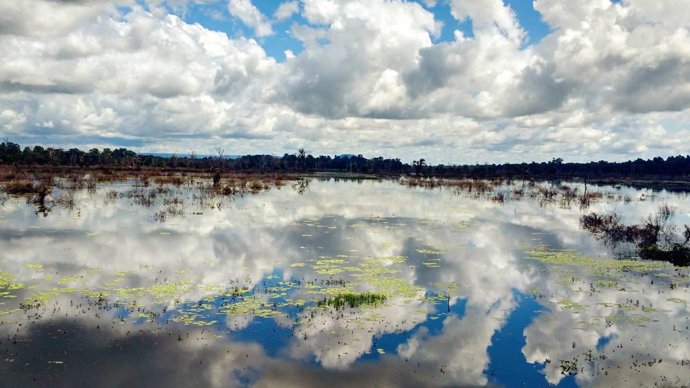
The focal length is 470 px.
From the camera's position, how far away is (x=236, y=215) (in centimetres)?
3804

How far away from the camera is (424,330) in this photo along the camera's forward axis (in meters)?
14.0

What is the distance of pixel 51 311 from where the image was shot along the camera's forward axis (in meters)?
15.3

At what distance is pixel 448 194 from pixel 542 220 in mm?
28338

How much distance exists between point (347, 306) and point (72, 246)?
16.5m

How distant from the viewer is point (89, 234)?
28.5 m

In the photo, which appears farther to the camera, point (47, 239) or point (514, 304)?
point (47, 239)

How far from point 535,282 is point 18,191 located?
54820mm

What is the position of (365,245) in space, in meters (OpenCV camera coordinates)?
(1.21, 2.95, 26.40)

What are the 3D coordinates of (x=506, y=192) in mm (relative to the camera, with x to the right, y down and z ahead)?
(23936, -116, 67860)

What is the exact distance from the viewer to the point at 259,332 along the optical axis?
1367cm

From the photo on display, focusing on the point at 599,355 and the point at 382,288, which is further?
the point at 382,288

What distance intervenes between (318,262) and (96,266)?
9377 millimetres

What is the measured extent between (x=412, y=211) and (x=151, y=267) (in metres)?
27.7

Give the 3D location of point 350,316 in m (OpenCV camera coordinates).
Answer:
(0.22, 3.94, 15.01)

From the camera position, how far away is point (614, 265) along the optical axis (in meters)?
22.5

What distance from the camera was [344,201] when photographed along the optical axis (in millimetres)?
52003

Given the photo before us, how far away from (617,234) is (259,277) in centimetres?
2460

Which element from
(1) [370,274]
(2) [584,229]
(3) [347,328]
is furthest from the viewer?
(2) [584,229]

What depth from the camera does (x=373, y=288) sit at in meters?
17.9

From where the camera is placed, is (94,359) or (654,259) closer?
(94,359)

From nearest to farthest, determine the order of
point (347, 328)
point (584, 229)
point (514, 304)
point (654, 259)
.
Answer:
point (347, 328)
point (514, 304)
point (654, 259)
point (584, 229)

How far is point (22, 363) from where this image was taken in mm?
11677
